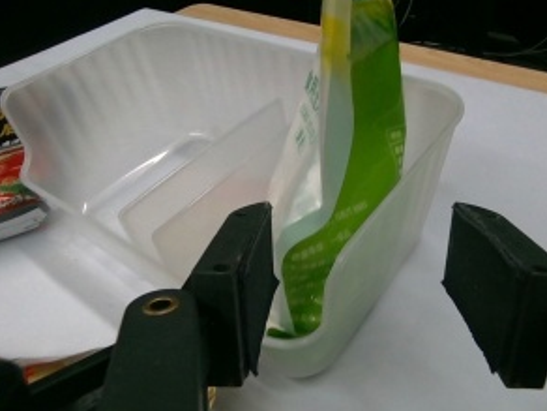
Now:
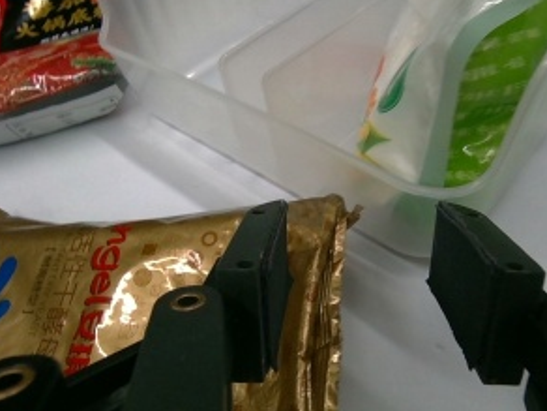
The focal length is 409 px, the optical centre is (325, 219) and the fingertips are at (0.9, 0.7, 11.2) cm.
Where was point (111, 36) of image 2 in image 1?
[33, 170]
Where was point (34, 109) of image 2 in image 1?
out of view
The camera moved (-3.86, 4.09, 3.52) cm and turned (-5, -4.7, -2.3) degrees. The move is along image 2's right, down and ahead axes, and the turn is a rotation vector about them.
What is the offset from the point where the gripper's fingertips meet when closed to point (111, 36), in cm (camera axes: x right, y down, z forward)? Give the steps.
Same point in image 1: (33, 170)
Lens distortion: small
With the camera's turn undone = (33, 170) rotated by (5, 4.7, 2.3) degrees = (80, 126)
Shift in y = 126 - 36 = 90 px
Pixels from centre = 126 - 219 = -93 px
Depth = (focal length * move down - pixels from centre * move ahead) / shift = (409 * 4.09 - (-93) * 3.52) / 90 = (1672.81 - (-327.36)) / 90 = 2000.17 / 90 = 22.2 cm
Right of the camera = (x - centre x) * depth / focal length = (111 - 325) * 22.2 / 409 = -11.6 cm
Down from the camera = (y - centre y) * depth / focal length = (36 - 219) * 22.2 / 409 = -9.9 cm
From the fingertips = (right, down, depth) - fingertips = (-11.6, -9.9, 22.2) - (0.9, 0.7, 11.2) = (-12.5, -10.6, 11.0) cm
If I closed now, would that point be between the fingertips? no
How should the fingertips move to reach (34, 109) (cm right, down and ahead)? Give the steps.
Same point in image 1: out of view, so can't triangulate
Depth: about 23.1 cm
Right of the camera: about -16.6 cm
Down from the camera: about -6.3 cm
From the fingertips = (right, down, depth) - fingertips = (-16.6, -6.3, 23.1) - (0.9, 0.7, 11.2) = (-17.5, -7.0, 11.9) cm
If I closed now, would that point be between the fingertips? no
